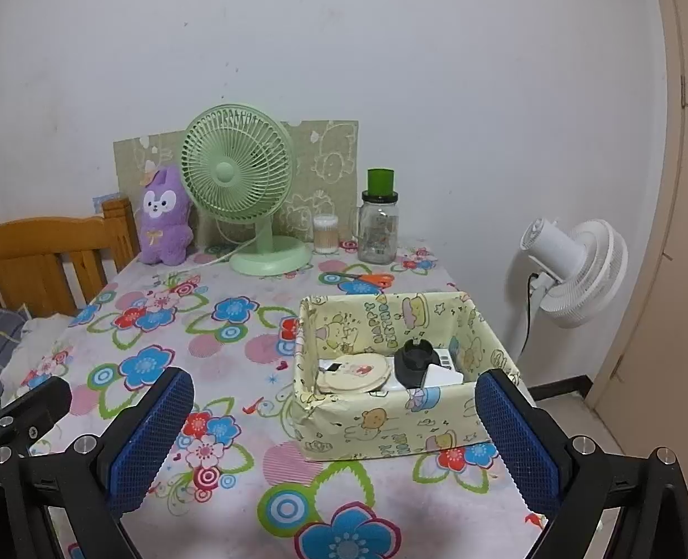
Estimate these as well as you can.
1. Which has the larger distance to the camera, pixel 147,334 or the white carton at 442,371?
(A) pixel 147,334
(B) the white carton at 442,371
A
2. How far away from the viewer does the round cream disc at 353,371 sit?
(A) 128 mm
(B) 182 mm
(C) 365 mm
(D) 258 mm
C
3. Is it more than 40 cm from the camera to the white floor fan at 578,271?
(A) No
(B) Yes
B
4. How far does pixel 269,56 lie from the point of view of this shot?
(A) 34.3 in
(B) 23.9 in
B
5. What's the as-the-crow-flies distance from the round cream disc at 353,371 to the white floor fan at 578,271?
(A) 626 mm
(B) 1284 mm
A
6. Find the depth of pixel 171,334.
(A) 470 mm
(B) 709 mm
A
